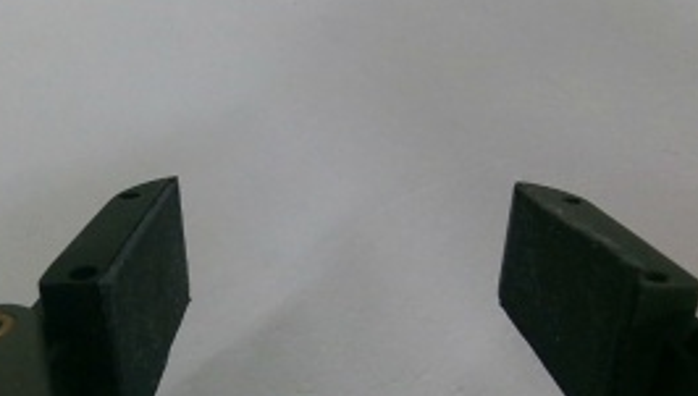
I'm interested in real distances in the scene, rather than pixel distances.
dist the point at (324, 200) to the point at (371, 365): 5.1 centimeters
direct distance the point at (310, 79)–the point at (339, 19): 3.6 centimeters
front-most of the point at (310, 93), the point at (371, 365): the point at (371, 365)
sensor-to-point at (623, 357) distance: 8.0 centimeters
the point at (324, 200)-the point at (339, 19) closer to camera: the point at (324, 200)
